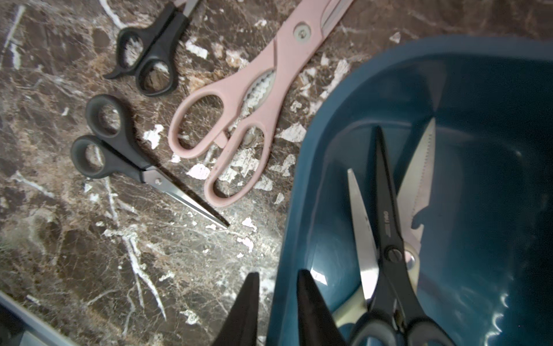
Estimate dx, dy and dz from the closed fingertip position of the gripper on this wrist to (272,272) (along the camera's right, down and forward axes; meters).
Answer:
(-0.001, 0.022, 0.057)

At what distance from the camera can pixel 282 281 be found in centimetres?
8.1

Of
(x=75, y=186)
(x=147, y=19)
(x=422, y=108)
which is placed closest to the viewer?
(x=422, y=108)

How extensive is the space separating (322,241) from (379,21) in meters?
0.144

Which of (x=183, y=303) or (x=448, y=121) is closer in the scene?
(x=448, y=121)

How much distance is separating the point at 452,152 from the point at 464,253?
0.065 m

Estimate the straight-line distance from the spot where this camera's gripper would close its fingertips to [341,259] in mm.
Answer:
67

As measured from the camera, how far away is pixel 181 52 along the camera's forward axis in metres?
0.145

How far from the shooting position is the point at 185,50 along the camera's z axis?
144 mm

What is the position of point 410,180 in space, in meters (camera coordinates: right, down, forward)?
(0.086, 0.004, 0.122)

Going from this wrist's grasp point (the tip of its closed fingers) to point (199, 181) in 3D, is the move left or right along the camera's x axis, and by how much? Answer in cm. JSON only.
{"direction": "left", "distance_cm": 5.9}

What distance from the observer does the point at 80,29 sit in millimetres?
152

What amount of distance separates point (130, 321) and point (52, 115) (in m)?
0.179

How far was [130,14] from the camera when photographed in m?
0.147

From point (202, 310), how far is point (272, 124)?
15.4cm

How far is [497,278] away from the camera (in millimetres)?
129

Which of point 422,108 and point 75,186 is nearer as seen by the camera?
point 422,108

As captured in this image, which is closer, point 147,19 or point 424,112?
point 424,112

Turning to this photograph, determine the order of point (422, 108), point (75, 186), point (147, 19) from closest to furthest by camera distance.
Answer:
point (422, 108) < point (147, 19) < point (75, 186)

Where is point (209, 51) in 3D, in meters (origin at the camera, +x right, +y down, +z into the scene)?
(-0.047, -0.083, 0.143)

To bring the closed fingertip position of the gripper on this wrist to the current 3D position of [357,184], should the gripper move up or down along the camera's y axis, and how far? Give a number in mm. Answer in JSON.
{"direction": "up", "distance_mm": 43}

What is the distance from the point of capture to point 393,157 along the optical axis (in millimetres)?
130

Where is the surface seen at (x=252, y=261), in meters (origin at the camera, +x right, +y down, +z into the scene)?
(-0.017, 0.065, 0.153)

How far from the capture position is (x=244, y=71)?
134 millimetres

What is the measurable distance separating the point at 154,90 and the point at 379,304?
0.206m

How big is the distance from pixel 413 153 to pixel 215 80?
0.144 m

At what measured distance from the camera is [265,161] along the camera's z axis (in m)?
0.144
